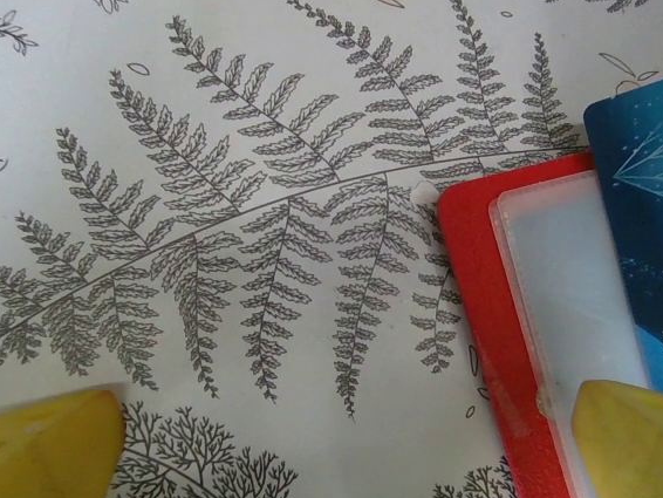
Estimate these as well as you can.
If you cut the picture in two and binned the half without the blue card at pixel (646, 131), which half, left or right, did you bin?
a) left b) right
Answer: a
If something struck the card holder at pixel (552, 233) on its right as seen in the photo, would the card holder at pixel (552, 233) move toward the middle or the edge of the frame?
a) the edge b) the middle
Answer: b
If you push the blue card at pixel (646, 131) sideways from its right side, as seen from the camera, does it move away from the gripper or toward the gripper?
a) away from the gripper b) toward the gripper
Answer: b
